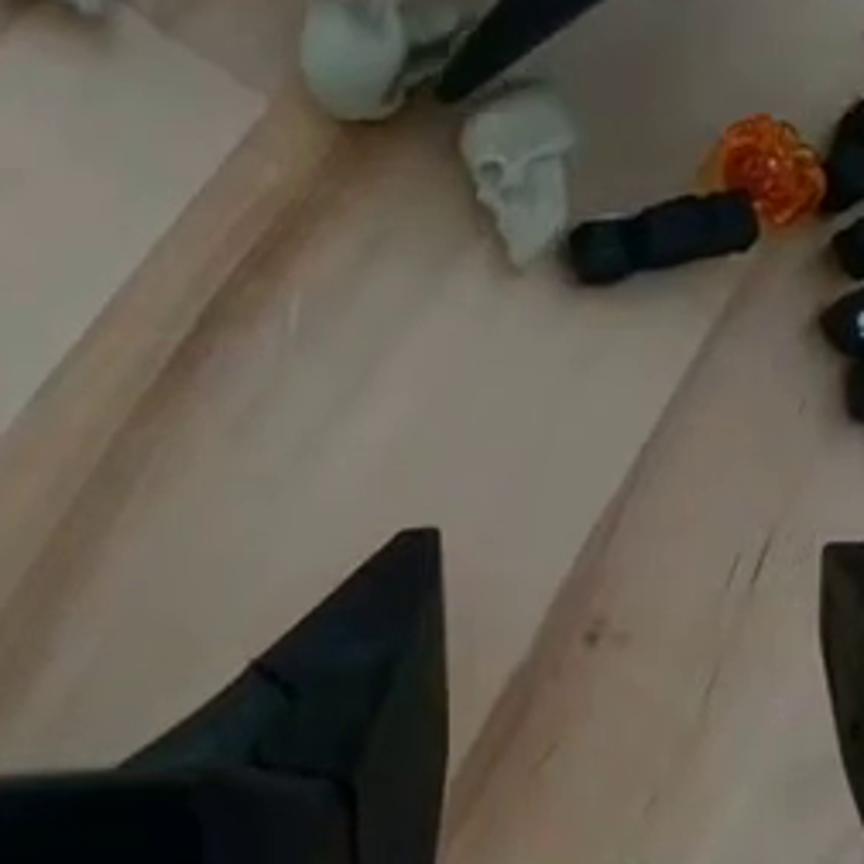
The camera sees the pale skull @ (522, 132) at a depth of 20.0 cm.
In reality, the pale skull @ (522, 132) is 1.9 cm wide.
